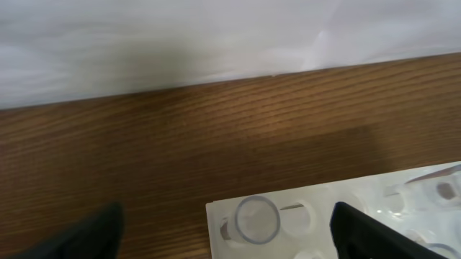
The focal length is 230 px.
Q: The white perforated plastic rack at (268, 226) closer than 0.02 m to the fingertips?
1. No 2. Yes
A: 1
